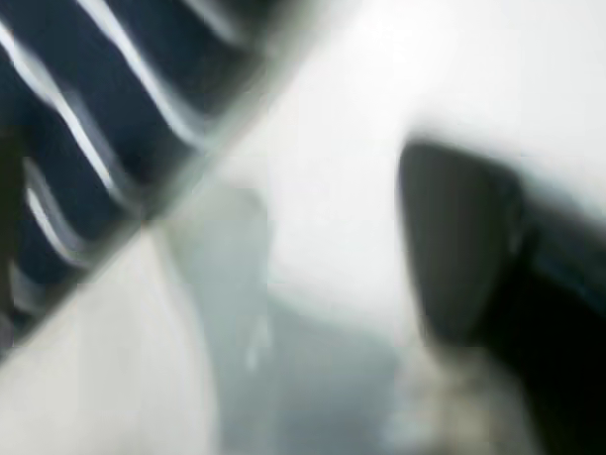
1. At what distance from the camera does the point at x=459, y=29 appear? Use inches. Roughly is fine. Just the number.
5
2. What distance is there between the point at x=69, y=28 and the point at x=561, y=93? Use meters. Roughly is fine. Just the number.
0.12
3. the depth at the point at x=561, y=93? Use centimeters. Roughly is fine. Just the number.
11
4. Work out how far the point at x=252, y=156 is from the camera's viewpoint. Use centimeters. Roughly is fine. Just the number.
14
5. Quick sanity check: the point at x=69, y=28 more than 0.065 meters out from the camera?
Yep.
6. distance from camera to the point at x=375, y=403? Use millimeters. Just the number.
139
